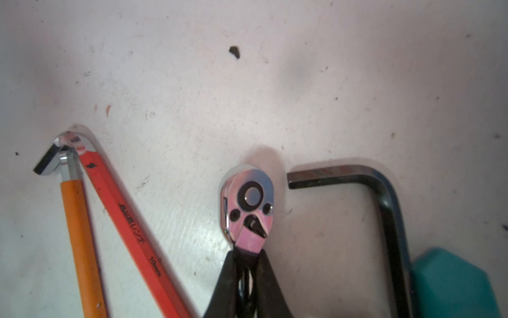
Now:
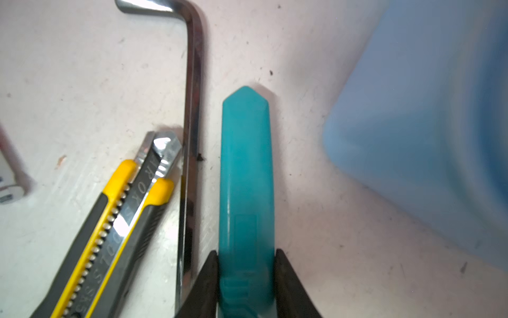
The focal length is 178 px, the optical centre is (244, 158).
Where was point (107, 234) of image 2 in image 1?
out of view
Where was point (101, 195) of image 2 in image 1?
out of view
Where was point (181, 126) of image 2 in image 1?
[376, 303]
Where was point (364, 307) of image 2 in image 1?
out of view
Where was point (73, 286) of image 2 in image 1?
out of view
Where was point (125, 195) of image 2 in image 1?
out of view
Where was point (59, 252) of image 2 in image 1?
out of view
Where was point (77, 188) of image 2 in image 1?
out of view
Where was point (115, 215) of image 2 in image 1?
out of view
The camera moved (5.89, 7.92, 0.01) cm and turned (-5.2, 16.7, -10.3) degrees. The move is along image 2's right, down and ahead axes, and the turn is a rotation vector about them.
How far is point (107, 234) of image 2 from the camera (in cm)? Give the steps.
Same point in image 1: out of view, so can't triangulate
Depth by eye ≈ 9.1 cm
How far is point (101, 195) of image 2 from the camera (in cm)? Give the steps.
Same point in image 1: out of view, so can't triangulate
Depth by eye ≈ 8.8 cm
